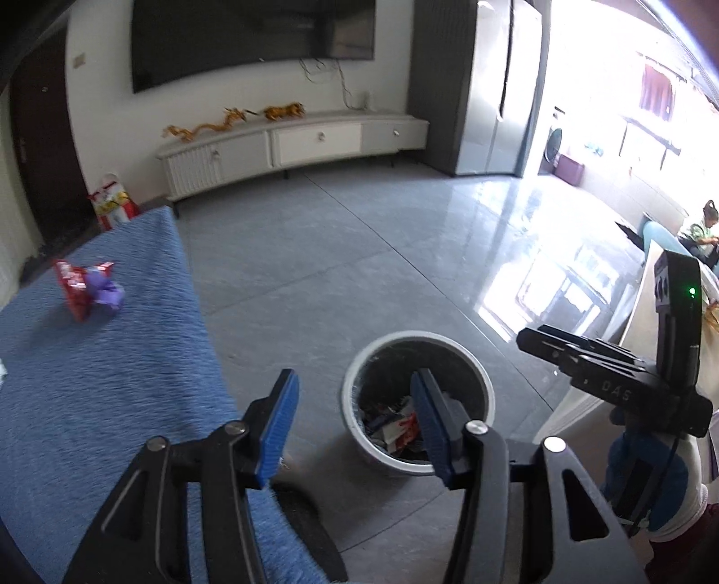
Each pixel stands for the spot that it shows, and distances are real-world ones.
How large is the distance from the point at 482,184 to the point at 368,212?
41.93 inches

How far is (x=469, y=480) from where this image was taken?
0.06 meters

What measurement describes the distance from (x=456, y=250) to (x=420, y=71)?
60.80 inches

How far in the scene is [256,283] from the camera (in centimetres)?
92.2

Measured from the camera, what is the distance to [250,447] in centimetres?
7.0

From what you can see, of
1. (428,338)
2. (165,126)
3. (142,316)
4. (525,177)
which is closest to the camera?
(142,316)

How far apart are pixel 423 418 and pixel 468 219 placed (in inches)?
56.61

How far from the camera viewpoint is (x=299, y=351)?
0.74 metres

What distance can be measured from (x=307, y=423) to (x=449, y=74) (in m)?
2.09

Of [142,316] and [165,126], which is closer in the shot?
[142,316]

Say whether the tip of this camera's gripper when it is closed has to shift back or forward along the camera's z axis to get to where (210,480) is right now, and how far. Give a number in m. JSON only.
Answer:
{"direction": "back", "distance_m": 0.080}

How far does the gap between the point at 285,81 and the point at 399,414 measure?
1.85m

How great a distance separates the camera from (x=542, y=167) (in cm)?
223.2

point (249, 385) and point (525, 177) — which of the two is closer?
point (249, 385)

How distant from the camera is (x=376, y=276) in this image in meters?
0.97

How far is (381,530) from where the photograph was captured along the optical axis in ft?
1.38

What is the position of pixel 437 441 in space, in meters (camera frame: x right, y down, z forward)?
(0.026, 0.044, 0.077)

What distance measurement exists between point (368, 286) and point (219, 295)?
0.52 metres

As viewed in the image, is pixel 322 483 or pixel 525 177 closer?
pixel 322 483

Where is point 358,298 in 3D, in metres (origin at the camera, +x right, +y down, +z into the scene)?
(0.011, -0.014, 0.889)

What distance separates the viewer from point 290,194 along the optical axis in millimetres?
1430

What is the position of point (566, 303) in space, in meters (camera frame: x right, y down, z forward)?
(0.898, 0.006, 0.921)

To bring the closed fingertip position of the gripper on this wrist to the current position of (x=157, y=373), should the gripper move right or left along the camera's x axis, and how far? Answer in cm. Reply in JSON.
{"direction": "left", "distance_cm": 16.5}

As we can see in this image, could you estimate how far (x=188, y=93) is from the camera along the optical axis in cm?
100.9

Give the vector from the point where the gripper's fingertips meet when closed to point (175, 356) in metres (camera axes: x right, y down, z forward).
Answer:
(-0.152, 0.011, 0.064)

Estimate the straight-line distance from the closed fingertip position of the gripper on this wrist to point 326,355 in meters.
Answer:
0.62

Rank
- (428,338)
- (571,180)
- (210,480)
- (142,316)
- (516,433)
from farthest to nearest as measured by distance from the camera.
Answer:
1. (571,180)
2. (516,433)
3. (428,338)
4. (142,316)
5. (210,480)
